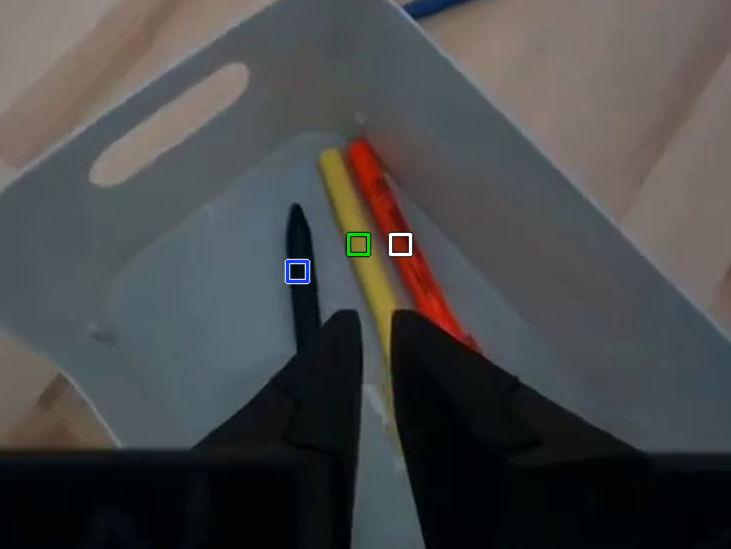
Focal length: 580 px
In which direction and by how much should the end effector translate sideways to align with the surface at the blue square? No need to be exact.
2 centimetres left
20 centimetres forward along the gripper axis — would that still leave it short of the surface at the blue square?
No
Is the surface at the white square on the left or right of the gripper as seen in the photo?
Right
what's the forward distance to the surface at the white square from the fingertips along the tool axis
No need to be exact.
11 centimetres
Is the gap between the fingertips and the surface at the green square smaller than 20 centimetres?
Yes
